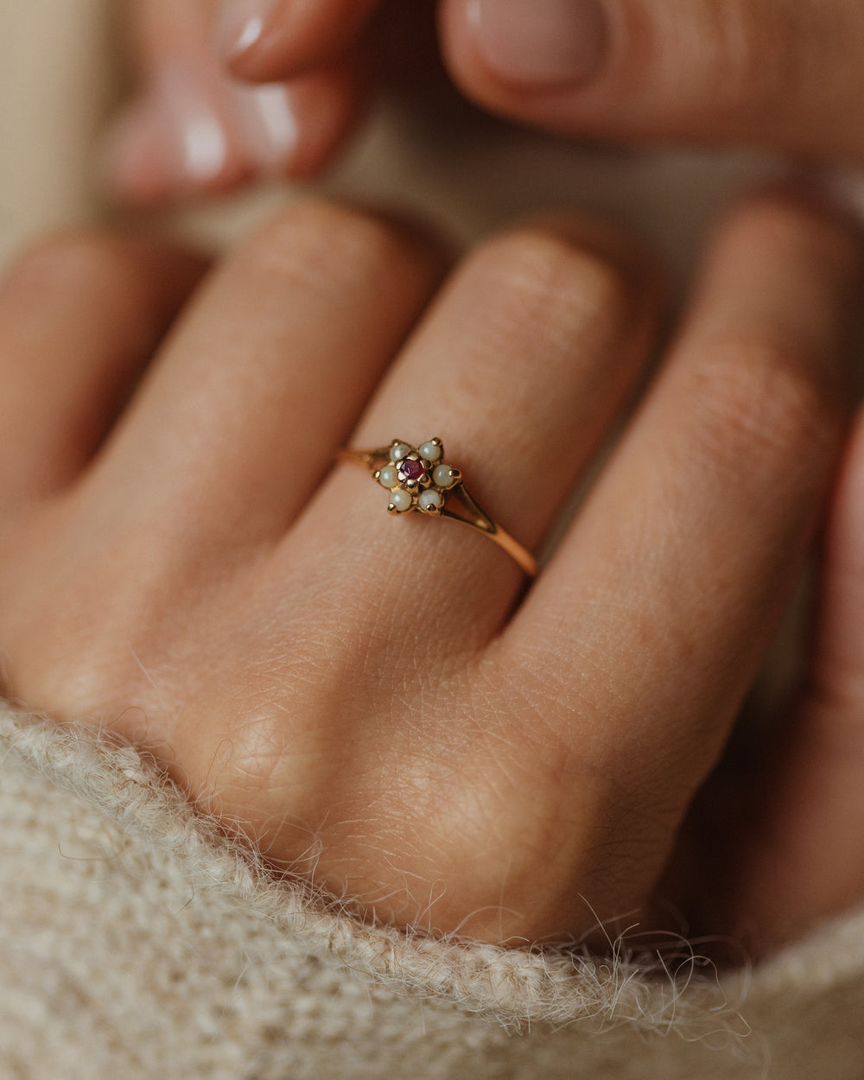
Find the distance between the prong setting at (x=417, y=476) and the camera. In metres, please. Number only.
0.110
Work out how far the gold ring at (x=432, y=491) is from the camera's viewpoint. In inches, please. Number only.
4.3
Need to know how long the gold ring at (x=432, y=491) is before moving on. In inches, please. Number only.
0.7
